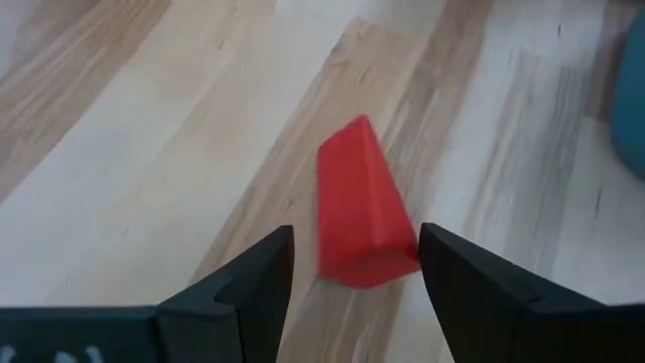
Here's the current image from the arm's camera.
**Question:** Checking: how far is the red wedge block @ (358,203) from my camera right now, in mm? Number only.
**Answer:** 118

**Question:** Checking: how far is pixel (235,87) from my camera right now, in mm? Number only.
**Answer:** 163

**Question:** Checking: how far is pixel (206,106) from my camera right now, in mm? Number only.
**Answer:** 158

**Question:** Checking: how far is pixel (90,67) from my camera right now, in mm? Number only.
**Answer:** 165

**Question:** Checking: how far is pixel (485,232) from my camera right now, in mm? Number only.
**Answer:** 140

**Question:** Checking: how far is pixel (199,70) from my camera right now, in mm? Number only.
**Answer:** 166

